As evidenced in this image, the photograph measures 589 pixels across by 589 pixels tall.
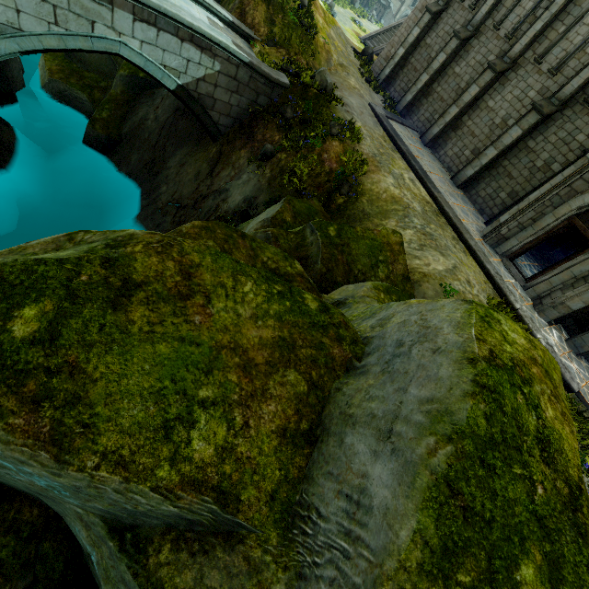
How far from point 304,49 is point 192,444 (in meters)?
17.5

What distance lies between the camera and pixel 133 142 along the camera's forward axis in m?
15.2

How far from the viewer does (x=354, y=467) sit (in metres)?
2.50

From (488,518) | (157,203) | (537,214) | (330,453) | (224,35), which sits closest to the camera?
(488,518)

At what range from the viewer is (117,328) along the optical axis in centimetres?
264

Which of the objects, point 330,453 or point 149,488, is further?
point 330,453

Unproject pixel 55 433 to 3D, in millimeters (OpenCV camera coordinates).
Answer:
(-1776, 1030, 2189)

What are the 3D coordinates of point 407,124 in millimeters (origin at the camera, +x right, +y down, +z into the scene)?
(6633, -9991, 17328)

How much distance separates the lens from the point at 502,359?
2.63 m

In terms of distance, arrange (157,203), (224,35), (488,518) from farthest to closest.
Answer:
(157,203), (224,35), (488,518)

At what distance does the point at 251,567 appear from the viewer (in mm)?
2295

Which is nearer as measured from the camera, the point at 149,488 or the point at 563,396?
the point at 149,488

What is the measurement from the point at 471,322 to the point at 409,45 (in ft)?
73.1

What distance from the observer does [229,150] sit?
13258 millimetres

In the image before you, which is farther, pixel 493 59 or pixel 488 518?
pixel 493 59

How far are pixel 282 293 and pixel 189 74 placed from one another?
11371mm

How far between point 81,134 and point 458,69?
21.6m

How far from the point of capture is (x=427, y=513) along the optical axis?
2033mm

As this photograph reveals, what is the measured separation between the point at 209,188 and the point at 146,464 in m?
12.9

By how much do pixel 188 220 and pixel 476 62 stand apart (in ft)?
56.4

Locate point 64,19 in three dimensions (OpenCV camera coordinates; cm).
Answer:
(-676, -809, 867)

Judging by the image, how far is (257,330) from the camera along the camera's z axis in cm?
332

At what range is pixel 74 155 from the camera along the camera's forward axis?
15852mm
